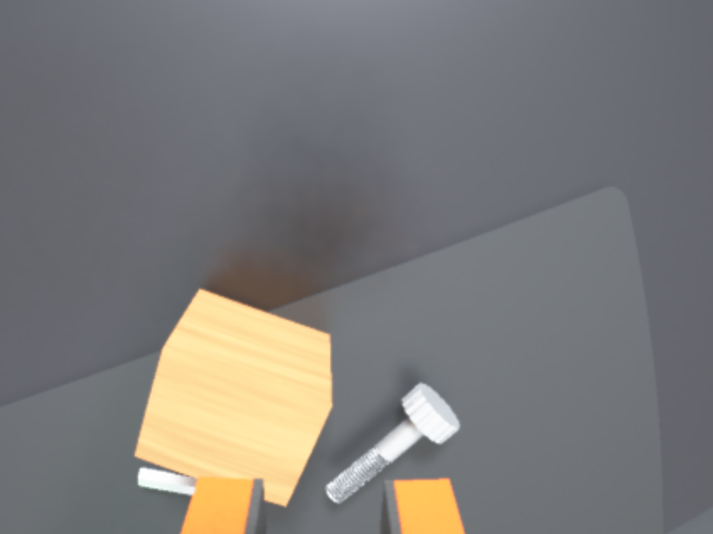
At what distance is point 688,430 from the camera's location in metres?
0.245

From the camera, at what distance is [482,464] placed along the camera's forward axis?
0.238 meters

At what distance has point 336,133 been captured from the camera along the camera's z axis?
19.5 centimetres

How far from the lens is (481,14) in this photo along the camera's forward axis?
18.5 cm

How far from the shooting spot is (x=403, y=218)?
205mm

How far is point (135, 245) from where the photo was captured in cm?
20.2

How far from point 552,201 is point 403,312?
7.2 centimetres

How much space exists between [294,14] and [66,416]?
193mm

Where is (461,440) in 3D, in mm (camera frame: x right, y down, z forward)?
(46, 75, 233)

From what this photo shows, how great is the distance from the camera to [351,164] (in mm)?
199

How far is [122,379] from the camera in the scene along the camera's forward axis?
0.216 meters

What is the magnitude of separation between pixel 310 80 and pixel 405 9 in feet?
0.139

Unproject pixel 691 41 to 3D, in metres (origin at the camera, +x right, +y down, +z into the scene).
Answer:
(0.139, -0.092, 0.190)
